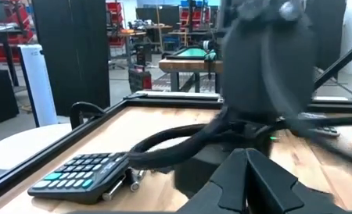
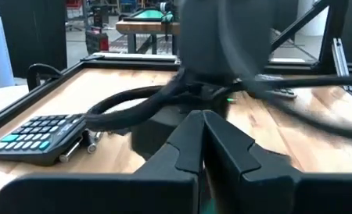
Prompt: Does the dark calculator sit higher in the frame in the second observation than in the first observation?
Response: yes

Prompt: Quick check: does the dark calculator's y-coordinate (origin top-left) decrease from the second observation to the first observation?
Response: no

